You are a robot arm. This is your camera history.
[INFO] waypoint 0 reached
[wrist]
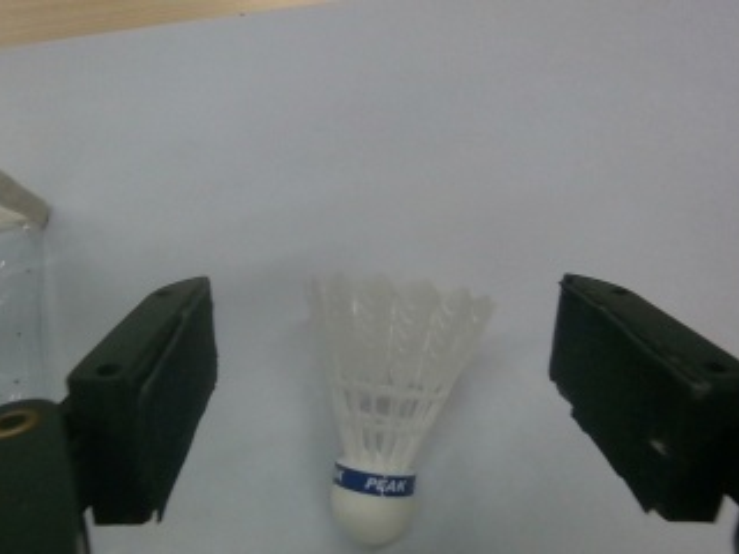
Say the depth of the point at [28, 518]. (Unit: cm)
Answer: About 4.8 cm.
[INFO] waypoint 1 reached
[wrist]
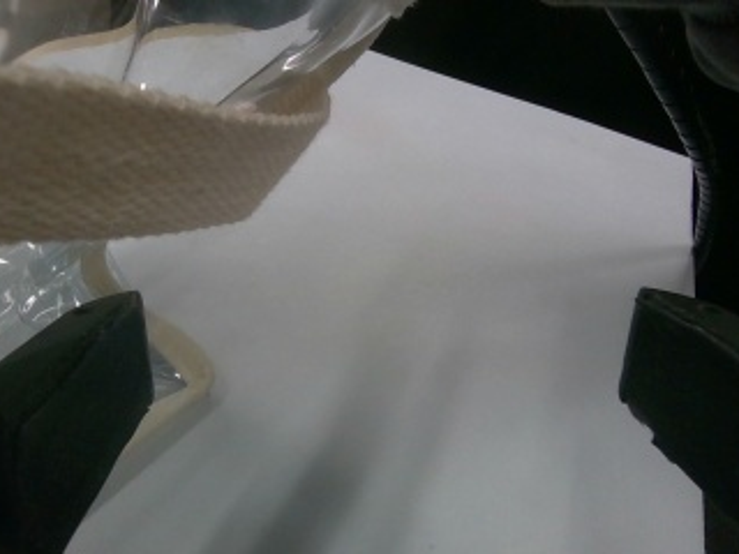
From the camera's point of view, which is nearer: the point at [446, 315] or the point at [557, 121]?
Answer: The point at [446, 315].
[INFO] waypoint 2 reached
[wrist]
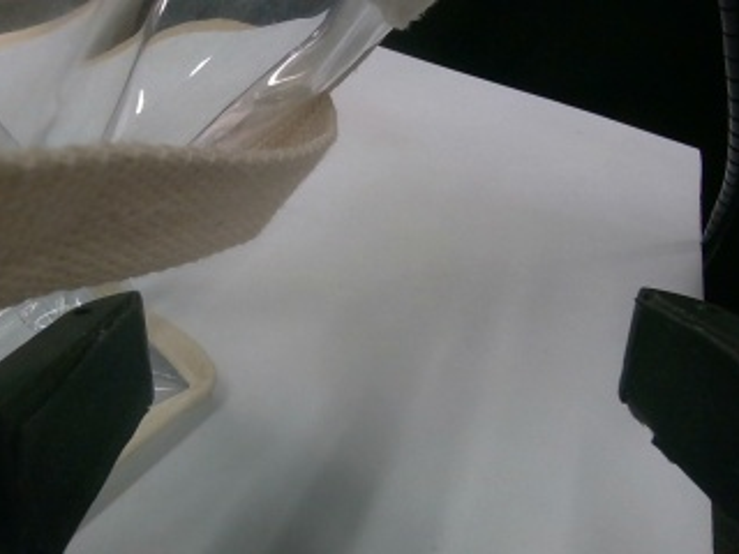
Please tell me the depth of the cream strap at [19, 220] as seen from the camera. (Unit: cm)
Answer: About 4.3 cm.
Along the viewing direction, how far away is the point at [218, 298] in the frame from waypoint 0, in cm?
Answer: About 19.3 cm.
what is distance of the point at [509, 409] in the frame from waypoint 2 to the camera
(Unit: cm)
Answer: About 19.4 cm.
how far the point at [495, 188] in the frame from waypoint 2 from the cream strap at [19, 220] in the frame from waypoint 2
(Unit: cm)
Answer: About 33.7 cm.
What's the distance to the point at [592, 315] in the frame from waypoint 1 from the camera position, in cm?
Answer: About 26.5 cm.
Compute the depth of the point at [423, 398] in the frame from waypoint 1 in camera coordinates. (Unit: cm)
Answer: About 19.1 cm.
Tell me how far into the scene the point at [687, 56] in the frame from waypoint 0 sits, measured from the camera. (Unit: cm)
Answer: About 29.1 cm.
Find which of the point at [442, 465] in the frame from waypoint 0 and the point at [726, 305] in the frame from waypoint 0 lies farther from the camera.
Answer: The point at [726, 305] in the frame from waypoint 0.
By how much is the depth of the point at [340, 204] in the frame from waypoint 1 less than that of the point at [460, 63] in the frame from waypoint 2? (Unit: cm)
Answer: 35.3 cm.
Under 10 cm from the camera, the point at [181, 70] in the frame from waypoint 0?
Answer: No.
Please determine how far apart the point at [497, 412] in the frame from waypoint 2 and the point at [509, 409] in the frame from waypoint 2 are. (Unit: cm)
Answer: About 0.5 cm.
